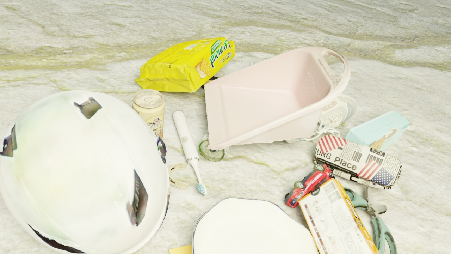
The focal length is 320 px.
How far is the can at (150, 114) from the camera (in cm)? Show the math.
Opposite edges: (156, 90), (156, 136)
Physical size across the view ≈ 8.7 cm
Size in the image = 136 − 90 = 46 px
Distance from the camera = focal length × physical size / size in the image = 320 × 8.7 / 46 = 60.5 cm
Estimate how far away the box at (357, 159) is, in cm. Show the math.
Opposite edges: (315, 149), (399, 176)
Physical size across the view ≈ 17.6 cm
Size in the image = √((399 − 315)² + (176 − 149)²) = 88 px
Distance from the camera = focal length × physical size / size in the image = 320 × 17.6 / 88 = 64.0 cm
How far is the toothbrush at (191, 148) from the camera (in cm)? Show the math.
Opposite edges: (177, 110), (204, 195)
Physical size across the view ≈ 17.8 cm
Size in the image = √((204 − 177)² + (195 − 110)²) = 89 px
Distance from the camera = focal length × physical size / size in the image = 320 × 17.8 / 89 = 64.0 cm
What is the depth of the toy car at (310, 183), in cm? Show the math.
Opposite edges: (285, 203), (328, 167)
Physical size across the view ≈ 10.5 cm
Size in the image = √((328 − 285)² + (203 − 167)²) = 56 px
Distance from the camera = focal length × physical size / size in the image = 320 × 10.5 / 56 = 60.0 cm
